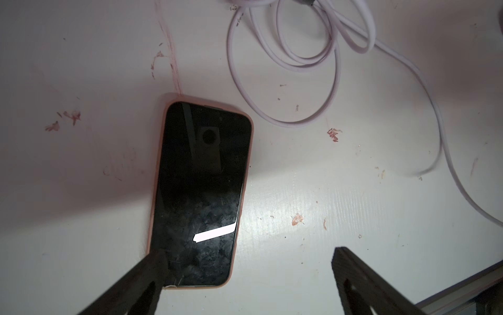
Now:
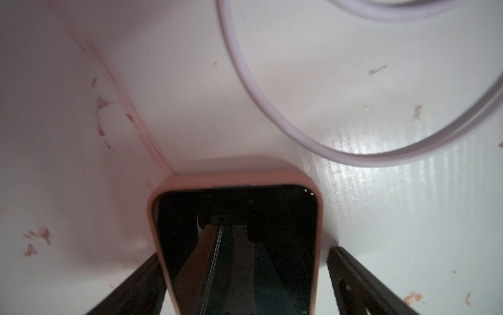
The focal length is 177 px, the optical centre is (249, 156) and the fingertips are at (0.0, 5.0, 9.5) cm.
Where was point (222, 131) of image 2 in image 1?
[214, 87]
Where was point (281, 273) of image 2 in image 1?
[229, 166]
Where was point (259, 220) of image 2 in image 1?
[222, 130]
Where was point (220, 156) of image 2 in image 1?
[209, 99]
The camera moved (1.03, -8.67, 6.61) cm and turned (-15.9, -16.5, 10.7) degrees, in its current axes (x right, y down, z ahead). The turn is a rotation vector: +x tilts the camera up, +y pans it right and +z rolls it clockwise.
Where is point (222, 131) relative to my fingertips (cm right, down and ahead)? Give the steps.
In image 1: (214, 87)
Lens distortion: small, but non-square pixels can throw off triangulation
Estimated depth ≈ 7.6 cm
Right of the camera = (x - centre x) · depth / focal length = (222 - 249) · 7.6 / 177 = -1.2 cm
Down from the camera = (y - centre y) · depth / focal length = (131 - 156) · 7.6 / 177 = -1.1 cm
Offset = (right, down, depth) - fingertips = (-1.2, -1.1, 7.6) - (0.0, 5.0, 9.5) = (-1.2, -6.1, -1.9) cm
If I closed now, would that point be between the fingertips? no
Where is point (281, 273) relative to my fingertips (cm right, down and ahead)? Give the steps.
In image 1: (229, 166)
Lens distortion: small
Without the rotation = (229, 166) rotated by (15.9, 16.5, -10.7) degrees = (278, 115)
Shift in y = 115 - 273 = -158 px
Pixels from centre = 115 - 156 = -41 px
Depth = (focal length · move down - pixels from centre · move ahead) / shift = (177 · (-8.67) - (-41) · 6.61) / (-158) = (-1534.59 - (-271.01)) / (-158) = -1263.58 / (-158) = 8.0 cm
Right of the camera ≈ 1.5 cm
Down from the camera ≈ 4.9 cm
Offset = (right, down, depth) - fingertips = (1.5, 4.9, 8.0) - (0.0, 5.0, 9.5) = (1.5, -0.1, -1.5) cm
If I closed now, would that point be between the fingertips? yes
